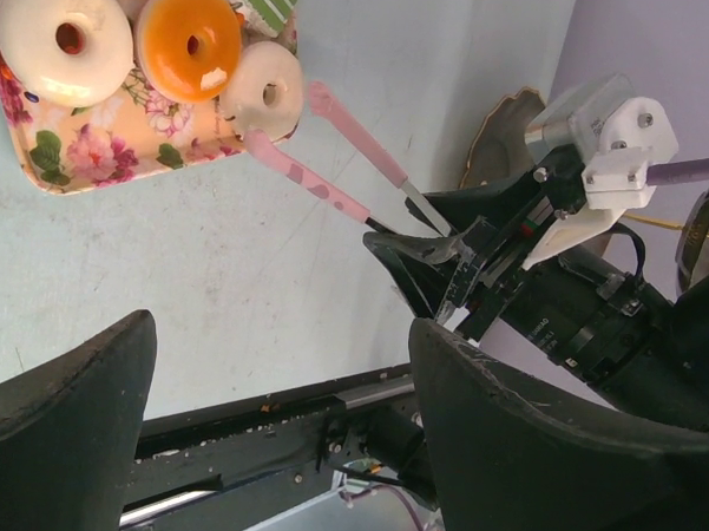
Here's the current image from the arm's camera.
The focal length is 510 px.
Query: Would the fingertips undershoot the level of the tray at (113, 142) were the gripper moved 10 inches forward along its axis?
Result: No
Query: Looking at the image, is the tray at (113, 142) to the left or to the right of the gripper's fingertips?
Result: Left
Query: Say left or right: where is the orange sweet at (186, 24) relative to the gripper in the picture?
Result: Left
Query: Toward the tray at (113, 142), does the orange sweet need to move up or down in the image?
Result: Down
